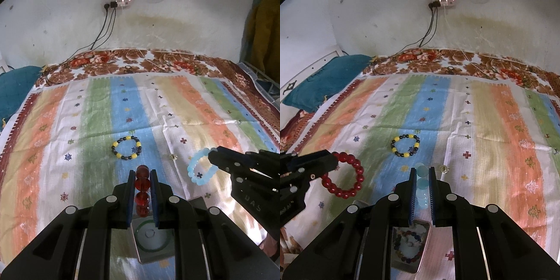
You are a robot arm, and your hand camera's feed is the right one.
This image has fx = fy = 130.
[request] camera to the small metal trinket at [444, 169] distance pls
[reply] 0.295 m
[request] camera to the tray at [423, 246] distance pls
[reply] 0.188 m
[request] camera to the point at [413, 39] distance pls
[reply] 0.746 m
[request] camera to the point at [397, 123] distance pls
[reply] 0.421 m
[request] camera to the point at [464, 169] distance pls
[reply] 0.287 m
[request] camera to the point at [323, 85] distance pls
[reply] 0.592 m
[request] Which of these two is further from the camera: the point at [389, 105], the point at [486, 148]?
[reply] the point at [389, 105]
